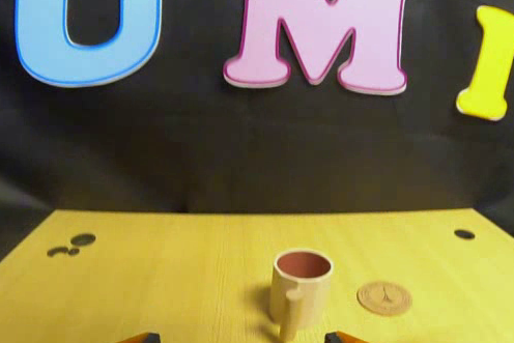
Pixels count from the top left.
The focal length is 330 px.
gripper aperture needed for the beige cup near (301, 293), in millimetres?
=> Roughly 66 millimetres.
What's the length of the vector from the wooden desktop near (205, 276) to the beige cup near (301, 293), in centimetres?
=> I'd say 20.8 centimetres.
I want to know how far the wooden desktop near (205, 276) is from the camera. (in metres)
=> Maybe 0.516 metres.
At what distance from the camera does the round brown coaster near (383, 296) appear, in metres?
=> It's about 0.467 metres away.
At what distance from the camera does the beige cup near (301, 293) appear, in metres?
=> About 0.353 metres.
